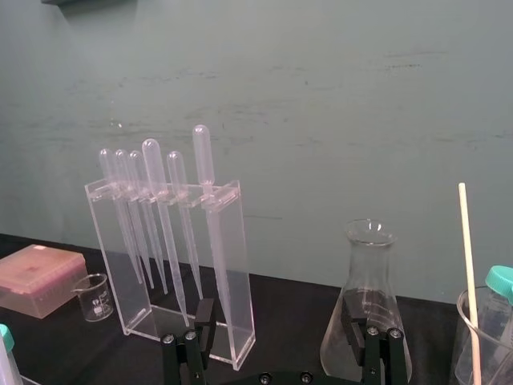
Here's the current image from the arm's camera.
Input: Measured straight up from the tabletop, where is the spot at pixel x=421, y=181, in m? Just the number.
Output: 0.077
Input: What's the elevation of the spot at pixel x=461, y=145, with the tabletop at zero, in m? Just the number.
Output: 0.144
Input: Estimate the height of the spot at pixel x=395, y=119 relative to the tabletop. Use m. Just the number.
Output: 0.191
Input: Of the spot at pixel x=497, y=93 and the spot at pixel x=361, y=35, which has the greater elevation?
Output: spot at pixel x=361, y=35
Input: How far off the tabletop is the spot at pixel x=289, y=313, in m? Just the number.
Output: 0.000
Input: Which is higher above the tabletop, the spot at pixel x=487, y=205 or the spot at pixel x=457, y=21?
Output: spot at pixel x=457, y=21
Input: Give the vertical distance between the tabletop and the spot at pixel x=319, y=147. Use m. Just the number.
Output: 0.140
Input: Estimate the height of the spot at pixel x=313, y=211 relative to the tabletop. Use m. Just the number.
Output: 0.000
